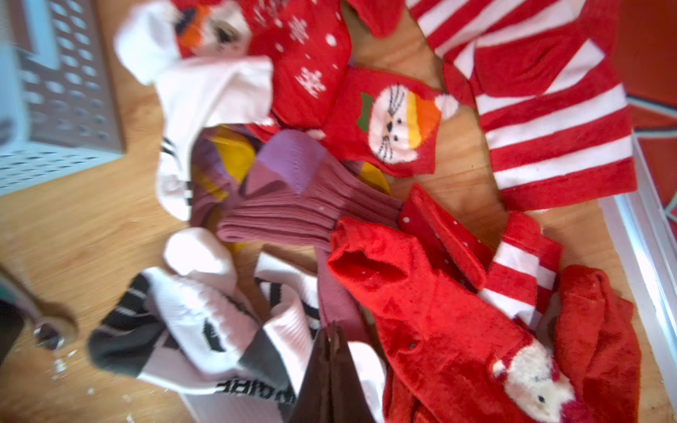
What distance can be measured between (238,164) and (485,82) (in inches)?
7.97

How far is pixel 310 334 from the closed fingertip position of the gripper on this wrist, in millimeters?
114

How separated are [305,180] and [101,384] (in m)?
0.310

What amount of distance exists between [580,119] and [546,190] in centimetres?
4.9

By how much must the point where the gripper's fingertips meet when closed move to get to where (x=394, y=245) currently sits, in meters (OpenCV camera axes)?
(0.042, -0.026, 0.065)

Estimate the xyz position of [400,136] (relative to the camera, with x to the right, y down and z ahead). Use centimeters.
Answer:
(6.0, -5.6, 20.4)

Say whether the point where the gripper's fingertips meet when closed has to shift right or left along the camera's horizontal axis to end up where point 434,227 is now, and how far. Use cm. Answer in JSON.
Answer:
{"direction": "right", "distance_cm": 7.0}

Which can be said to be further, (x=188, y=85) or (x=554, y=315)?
(x=554, y=315)

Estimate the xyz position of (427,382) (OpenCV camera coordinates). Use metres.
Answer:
(0.067, 0.114, 0.163)

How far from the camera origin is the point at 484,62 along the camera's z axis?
177mm

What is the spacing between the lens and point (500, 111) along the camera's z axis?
188 mm

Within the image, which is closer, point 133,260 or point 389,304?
point 389,304

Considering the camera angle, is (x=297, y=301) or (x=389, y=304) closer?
(x=389, y=304)

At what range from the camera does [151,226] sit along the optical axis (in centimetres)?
24.3

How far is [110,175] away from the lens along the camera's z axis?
24.8 cm

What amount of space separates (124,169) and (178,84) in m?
0.146

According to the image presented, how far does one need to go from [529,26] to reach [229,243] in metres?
0.292

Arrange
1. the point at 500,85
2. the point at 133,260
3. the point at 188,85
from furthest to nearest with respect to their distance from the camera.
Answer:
the point at 133,260 > the point at 500,85 > the point at 188,85

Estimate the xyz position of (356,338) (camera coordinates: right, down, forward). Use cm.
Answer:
(2.0, 9.8, 18.8)

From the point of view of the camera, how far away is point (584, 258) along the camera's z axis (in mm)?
193

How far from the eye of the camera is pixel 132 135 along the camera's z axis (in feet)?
0.804

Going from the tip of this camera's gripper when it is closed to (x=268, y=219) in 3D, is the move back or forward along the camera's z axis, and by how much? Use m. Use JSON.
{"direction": "forward", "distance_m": 0.070}

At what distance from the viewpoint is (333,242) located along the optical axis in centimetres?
16.8

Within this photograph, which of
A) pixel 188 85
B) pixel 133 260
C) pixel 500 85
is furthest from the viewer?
pixel 133 260

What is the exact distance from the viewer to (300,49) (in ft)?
0.602

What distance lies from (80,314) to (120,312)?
12.7 centimetres

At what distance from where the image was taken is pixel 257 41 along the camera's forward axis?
0.600ft
